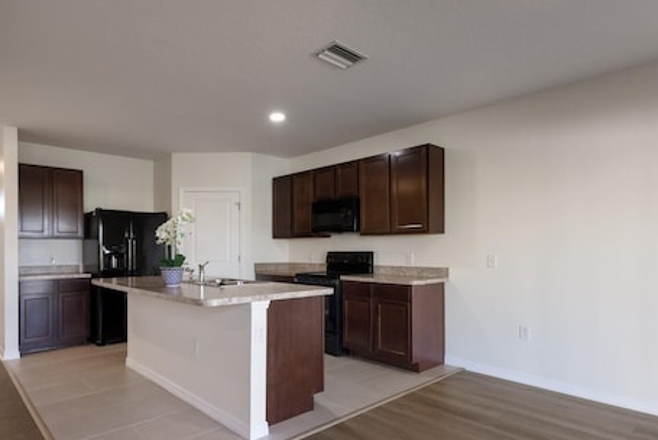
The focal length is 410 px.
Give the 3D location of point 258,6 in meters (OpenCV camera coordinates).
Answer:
(-0.39, -1.16, 2.28)

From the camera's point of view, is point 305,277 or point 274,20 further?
point 305,277

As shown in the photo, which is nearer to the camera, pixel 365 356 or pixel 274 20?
pixel 274 20

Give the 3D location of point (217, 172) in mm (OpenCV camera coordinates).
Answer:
(-1560, -643, 5632)

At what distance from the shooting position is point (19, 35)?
244 cm

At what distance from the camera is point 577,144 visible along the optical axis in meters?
3.49

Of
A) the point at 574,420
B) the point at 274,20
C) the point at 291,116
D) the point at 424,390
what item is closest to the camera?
the point at 274,20

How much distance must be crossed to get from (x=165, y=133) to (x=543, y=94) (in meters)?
3.80

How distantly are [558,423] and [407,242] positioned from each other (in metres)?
2.22

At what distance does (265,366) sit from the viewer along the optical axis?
2543mm

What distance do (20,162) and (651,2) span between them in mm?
6042

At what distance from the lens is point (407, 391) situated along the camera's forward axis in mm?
3352

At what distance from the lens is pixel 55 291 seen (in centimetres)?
459

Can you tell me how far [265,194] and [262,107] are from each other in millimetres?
2097

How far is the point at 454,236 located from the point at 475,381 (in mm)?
1376

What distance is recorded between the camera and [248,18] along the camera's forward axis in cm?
238

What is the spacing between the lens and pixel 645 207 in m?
3.15

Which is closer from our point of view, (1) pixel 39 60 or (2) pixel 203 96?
(1) pixel 39 60

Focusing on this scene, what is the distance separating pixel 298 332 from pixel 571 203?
2.47 m

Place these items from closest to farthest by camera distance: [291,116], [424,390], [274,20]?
1. [274,20]
2. [424,390]
3. [291,116]

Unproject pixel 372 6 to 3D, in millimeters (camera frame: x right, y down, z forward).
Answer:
(227, -1155, 2316)

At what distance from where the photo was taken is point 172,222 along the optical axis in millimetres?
3254

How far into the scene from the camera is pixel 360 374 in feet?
12.4
